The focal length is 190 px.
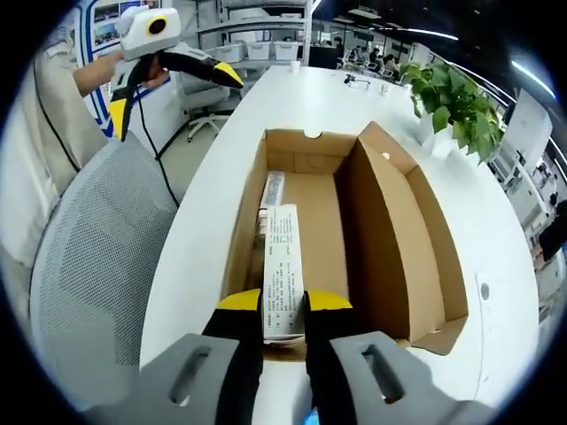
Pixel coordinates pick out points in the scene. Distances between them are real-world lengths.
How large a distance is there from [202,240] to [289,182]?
17.2cm

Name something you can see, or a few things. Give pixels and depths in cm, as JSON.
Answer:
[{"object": "white printed tube", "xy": [282, 266], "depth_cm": 13.3}, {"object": "white table", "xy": [204, 221], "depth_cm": 27.2}]

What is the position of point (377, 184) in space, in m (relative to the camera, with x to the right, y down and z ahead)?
(0.115, -0.031, 0.208)

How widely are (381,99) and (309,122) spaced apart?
569mm

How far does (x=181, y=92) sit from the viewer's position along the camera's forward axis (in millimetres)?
1536

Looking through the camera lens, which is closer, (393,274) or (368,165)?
(393,274)

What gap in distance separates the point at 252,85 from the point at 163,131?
1.22m

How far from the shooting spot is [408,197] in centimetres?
26.8

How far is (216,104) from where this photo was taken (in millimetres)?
1969

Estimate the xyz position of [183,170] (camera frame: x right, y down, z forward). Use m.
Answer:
(-0.914, -0.355, 1.501)

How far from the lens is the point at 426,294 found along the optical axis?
0.485 feet

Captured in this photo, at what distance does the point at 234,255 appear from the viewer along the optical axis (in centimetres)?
15.4

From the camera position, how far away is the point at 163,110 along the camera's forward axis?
4.768ft

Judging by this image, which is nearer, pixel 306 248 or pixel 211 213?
pixel 306 248

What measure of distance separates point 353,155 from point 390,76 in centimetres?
588.5

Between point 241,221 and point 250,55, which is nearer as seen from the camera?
point 241,221

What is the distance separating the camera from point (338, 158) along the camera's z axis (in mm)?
306

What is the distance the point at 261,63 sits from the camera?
163.2 centimetres
